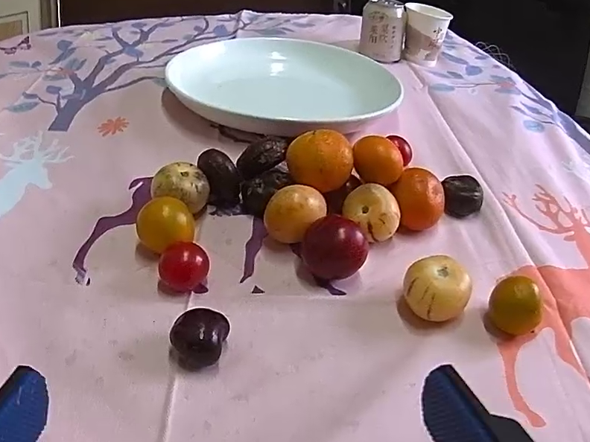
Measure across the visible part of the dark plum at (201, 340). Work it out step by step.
Actual size ≈ 2.9 cm
Endpoints: (170, 329), (223, 348)
Size in pixels = sqrt((223 - 170)^2 + (348 - 329)^2) = 56 px
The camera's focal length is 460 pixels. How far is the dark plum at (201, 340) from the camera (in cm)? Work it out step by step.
Distance = focal length * actual size / size in pixels = 460 * 2.9 / 56 = 23.8 cm
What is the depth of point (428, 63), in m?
0.604
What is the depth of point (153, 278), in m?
0.289
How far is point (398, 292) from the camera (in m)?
0.278
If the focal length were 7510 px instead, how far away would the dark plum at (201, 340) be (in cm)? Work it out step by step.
Distance = focal length * actual size / size in pixels = 7510 * 2.9 / 56 = 388.9 cm
